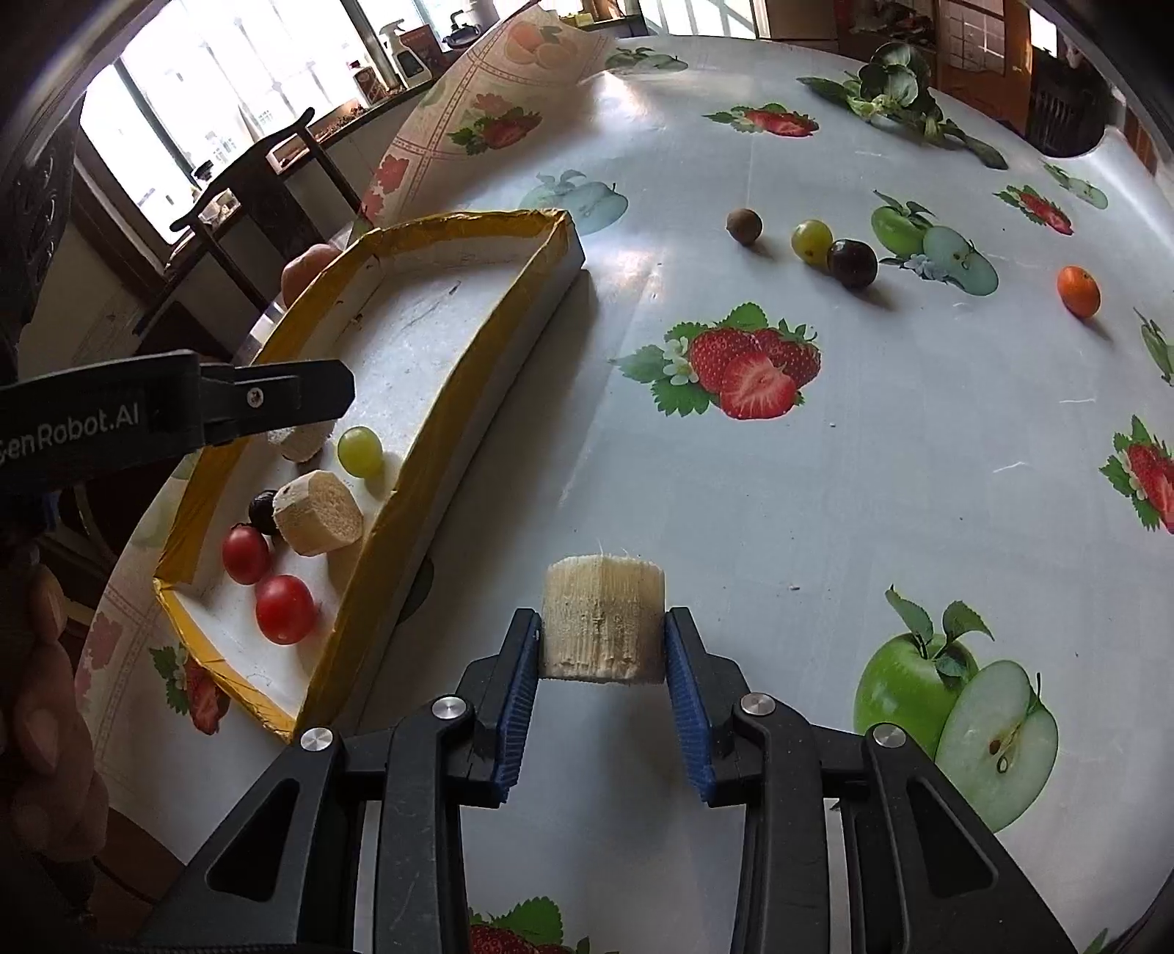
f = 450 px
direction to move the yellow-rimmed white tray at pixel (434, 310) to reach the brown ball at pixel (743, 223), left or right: right
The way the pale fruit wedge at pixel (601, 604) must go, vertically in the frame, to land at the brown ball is up.
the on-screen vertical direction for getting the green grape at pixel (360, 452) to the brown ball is up
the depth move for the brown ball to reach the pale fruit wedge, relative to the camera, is closer
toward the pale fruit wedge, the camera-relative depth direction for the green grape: closer
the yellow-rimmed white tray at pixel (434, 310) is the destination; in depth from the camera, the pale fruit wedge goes farther
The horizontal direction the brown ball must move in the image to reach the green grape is left.
